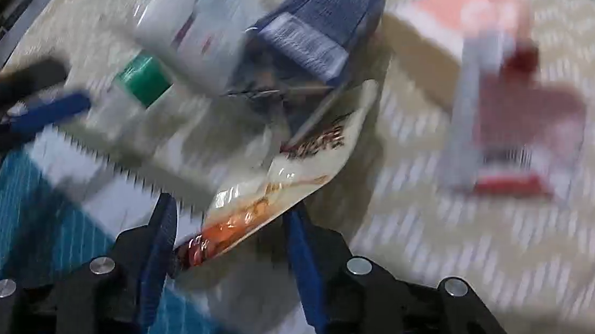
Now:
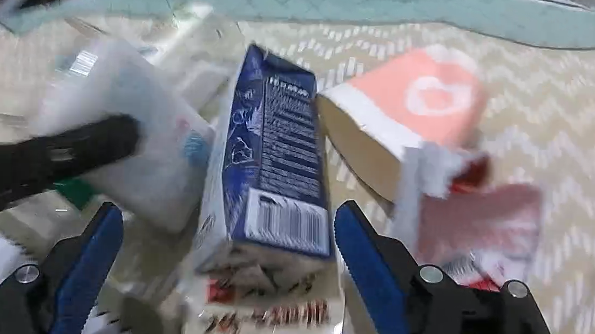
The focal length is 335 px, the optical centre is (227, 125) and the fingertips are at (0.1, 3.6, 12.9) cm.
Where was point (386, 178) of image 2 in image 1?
[447, 85]
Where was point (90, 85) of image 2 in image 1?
out of view
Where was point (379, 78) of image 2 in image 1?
out of view
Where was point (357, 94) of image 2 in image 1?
[419, 11]
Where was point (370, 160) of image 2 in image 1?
[432, 69]
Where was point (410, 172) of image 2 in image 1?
[469, 61]
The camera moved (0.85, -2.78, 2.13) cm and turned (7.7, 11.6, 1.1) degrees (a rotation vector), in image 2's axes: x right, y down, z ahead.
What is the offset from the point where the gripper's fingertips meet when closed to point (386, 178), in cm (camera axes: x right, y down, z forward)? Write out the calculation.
Match in image 1: (447, 85)
Lens distortion: too large to triangulate
Depth: about 14.5 cm
Right of the camera: about 7.6 cm
Down from the camera: about 2.5 cm
Offset = (right, down, depth) - fingertips = (7.6, 2.5, 14.5) - (0.1, 3.6, 12.9) = (7.5, -1.1, 1.6) cm
Between the fingers? no
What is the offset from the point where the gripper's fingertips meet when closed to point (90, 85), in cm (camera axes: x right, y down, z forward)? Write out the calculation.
Match in image 1: out of view, so can't triangulate
Depth: about 12.9 cm
Right of the camera: about -5.6 cm
Down from the camera: about -1.7 cm
Offset = (right, down, depth) - fingertips = (-5.6, -1.7, 12.9) - (0.1, 3.6, 12.9) = (-5.7, -5.3, 0.0) cm
Between the fingers? no
